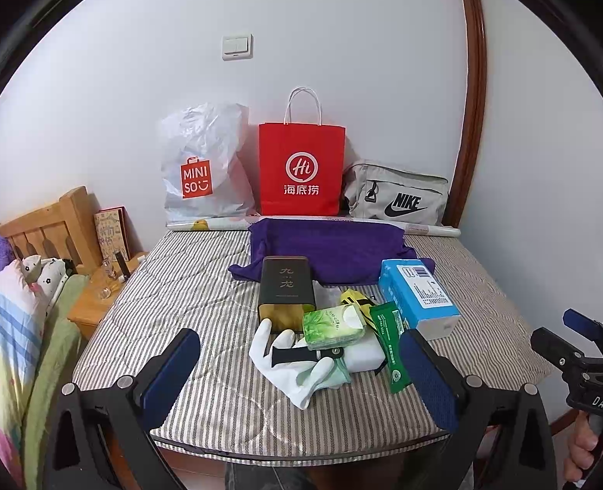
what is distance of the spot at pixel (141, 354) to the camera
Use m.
0.27 m
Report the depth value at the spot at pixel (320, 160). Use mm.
607 mm
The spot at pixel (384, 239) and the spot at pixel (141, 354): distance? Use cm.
58 cm
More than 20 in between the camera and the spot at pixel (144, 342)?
No
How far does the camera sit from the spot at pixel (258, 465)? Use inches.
8 in
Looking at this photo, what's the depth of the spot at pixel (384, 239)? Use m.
0.59 m
